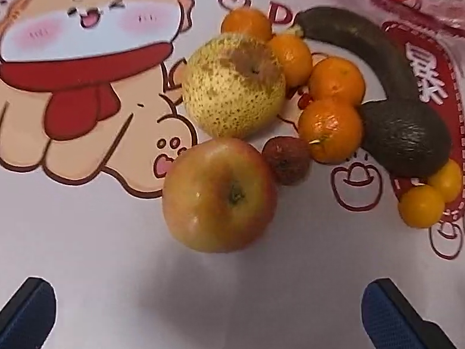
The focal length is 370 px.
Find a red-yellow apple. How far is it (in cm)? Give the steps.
Location: (219, 196)
Opposite edges: (163, 215), (274, 178)
Span in the image = sqrt((274 - 163)^2 + (215 - 178)^2) = 117 px
True span: about 6.3 cm
Distance from the camera = focal length * true span / span in the image = 370 * 6.3 / 117 = 19.9 cm
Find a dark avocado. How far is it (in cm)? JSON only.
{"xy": [405, 137], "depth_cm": 22.3}
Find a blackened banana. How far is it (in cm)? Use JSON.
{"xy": [361, 49], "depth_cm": 28.1}
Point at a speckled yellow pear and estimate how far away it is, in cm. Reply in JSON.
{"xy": [234, 85], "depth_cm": 20.4}
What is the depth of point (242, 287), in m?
0.222
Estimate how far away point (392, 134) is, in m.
0.226
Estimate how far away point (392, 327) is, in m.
0.087
